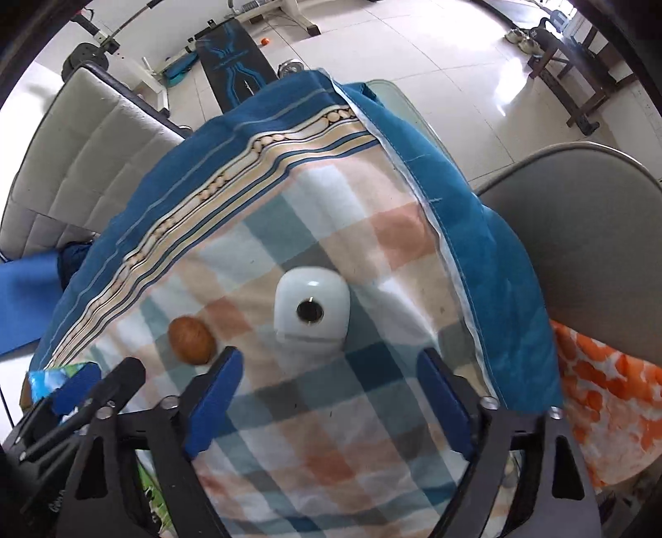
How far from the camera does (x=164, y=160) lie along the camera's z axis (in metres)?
0.175

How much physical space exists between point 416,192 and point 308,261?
0.242 feet

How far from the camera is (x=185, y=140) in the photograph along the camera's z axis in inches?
6.77

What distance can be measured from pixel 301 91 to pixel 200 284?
0.156 meters

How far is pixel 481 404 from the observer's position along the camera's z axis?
0.067 m

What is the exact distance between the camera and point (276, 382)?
17.4 cm

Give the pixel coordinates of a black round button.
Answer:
(311, 309)

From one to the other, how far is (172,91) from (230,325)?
177.4 cm

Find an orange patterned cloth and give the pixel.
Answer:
[604,410]

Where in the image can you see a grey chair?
(579,248)

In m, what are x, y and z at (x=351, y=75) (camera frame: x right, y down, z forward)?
(0.110, -0.955, 0.904)

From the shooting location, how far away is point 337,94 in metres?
0.134

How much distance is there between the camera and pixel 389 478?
160mm

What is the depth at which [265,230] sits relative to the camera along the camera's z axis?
15.3 cm

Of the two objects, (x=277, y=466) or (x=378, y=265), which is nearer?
(x=378, y=265)

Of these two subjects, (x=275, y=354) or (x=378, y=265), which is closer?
(x=378, y=265)

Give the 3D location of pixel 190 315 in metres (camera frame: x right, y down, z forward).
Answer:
(-0.108, 0.027, 0.180)

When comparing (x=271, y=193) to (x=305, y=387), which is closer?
(x=271, y=193)

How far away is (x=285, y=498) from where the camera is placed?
0.175m

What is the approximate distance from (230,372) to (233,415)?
11.6 cm
